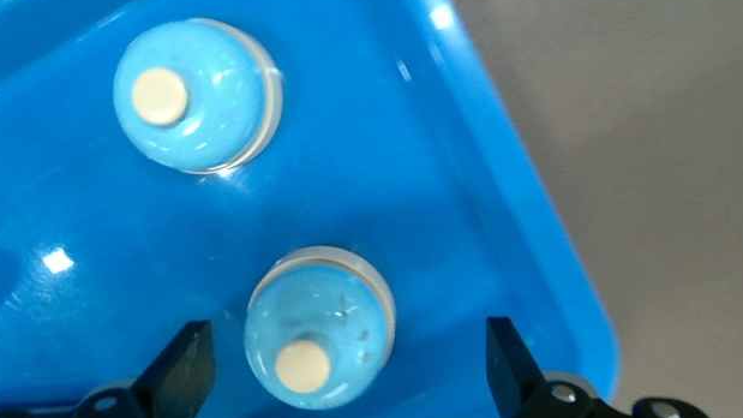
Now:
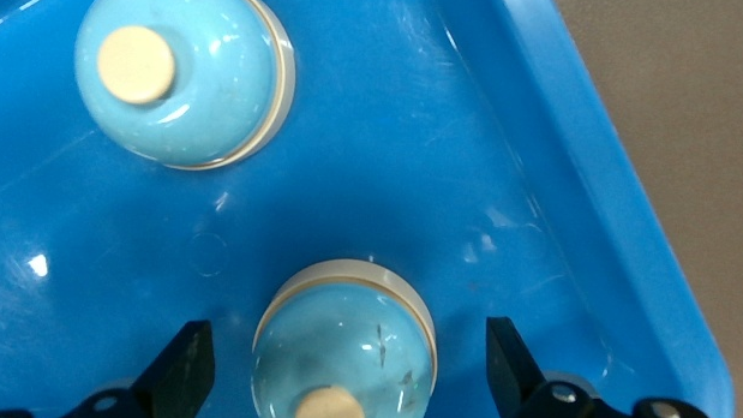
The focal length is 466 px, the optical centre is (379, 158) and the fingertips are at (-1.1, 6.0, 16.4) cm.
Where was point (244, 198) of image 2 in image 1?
[242, 196]
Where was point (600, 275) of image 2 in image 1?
[519, 259]
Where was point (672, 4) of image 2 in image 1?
[580, 44]
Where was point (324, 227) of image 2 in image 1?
[306, 220]
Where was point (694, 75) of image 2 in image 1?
[599, 99]
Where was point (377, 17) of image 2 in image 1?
[348, 54]
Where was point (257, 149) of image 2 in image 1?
[252, 156]
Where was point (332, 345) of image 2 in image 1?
[306, 311]
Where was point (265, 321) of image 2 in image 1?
[257, 293]
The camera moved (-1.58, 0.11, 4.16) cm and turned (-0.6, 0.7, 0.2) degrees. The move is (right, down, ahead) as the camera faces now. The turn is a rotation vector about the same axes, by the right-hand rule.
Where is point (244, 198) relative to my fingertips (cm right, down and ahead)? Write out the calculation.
Same point in image 1: (242, 196)
Lens distortion: small
Without the rotation = (242, 196) rotated by (0.6, -0.7, -0.2) degrees = (236, 192)
Disparity in x = 236 − 244 = -8 px, too small to triangulate
Estimated depth ≈ 16.9 cm
Right of the camera = (x − centre x) × depth / focal length = (244 − 379) × 16.9 / 466 = -4.9 cm
Down from the camera = (y − centre y) × depth / focal length = (198 − 158) × 16.9 / 466 = 1.5 cm
From the fingertips = (right, down, depth) − fingertips = (-4.9, 1.5, 16.9) − (-1.1, 6.0, 16.4) = (-3.8, -4.5, 0.5) cm
Between the fingers? no
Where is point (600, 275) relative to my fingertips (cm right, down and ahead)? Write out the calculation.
Same point in image 1: (519, 259)
Lens distortion: small
Without the rotation = (519, 259) rotated by (0.6, -0.7, -0.2) degrees = (513, 253)
Disparity in x = 513 − 600 = -87 px
Pixels from centre = 513 − 379 = 134 px
Depth = (focal length × move right − pixels from centre × move ahead) / disparity = (466 × (-1.58) − 134 × 4.16) / (-87) = (-736.28 − 557.44) / (-87) = -1293.72 / (-87) = 14.9 cm
Right of the camera = (x − centre x) × depth / focal length = (600 − 379) × 14.9 / 466 = 7.1 cm
Down from the camera = (y − centre y) × depth / focal length = (275 − 158) × 14.9 / 466 = 3.7 cm
From the fingertips = (right, down, depth) − fingertips = (7.1, 3.7, 14.9) − (-1.1, 6.0, 16.4) = (8.2, -2.3, -1.5) cm
Between the fingers? no
